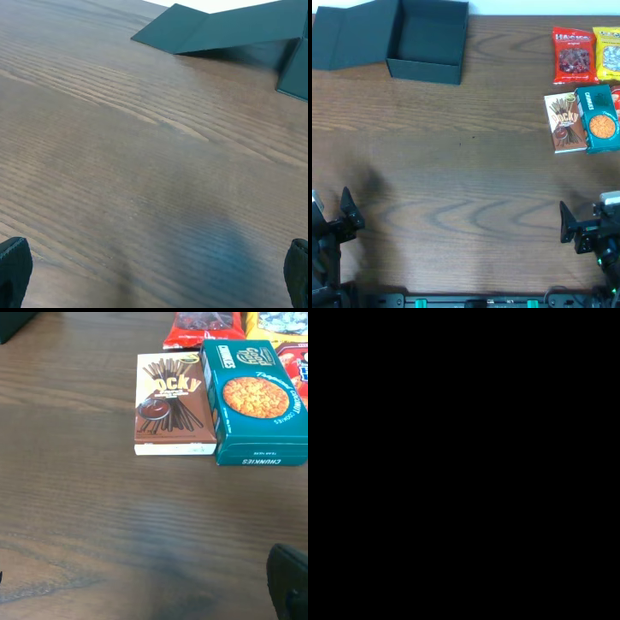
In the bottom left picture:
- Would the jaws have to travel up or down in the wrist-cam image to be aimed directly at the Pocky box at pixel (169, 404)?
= up
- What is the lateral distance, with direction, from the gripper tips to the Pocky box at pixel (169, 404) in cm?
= right 4.0
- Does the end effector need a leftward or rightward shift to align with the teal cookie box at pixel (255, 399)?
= right
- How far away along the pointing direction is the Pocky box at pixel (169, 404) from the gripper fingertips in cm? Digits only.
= 20.6
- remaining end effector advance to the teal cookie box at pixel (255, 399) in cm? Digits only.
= 18.0
